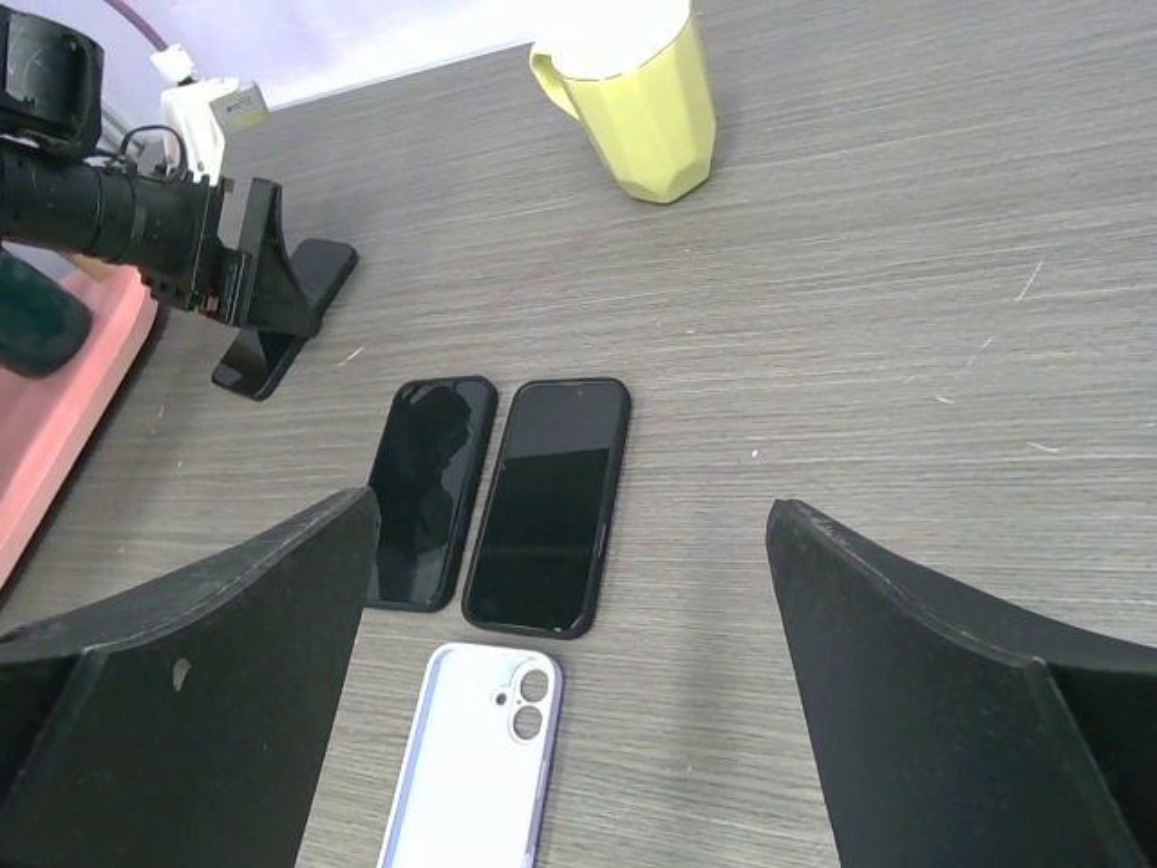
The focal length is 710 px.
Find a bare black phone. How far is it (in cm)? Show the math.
Pixel: (536, 574)
Opposite edges: (523, 634), (570, 379)
Size in pixels = √((570 − 523)² + (634 − 379)²) = 259 px
Physical size ≈ 14.9 cm
Depth = focal length × physical size ÷ size in pixels = 710 × 14.9 ÷ 259 = 40.8 cm
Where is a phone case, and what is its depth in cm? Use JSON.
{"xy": [472, 782], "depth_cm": 34.6}
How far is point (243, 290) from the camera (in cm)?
46.7
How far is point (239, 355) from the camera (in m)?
0.557
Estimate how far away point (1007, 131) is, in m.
0.405
